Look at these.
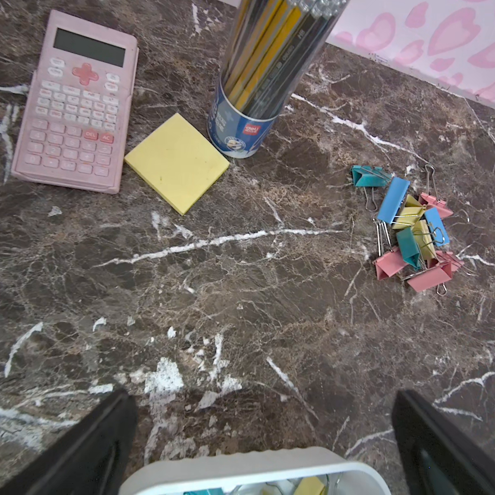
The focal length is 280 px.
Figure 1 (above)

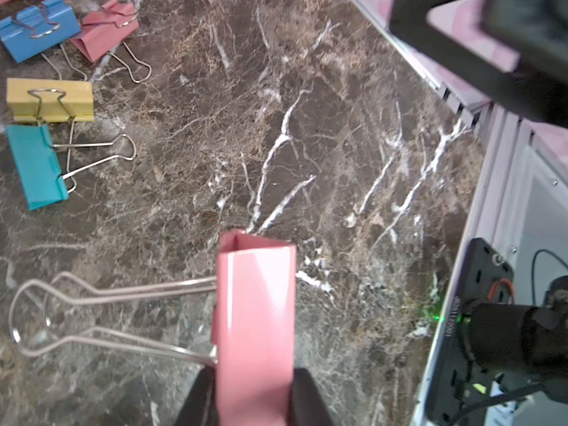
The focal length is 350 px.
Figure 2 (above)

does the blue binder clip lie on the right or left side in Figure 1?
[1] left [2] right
[2]
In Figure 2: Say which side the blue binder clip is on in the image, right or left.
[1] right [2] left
[2]
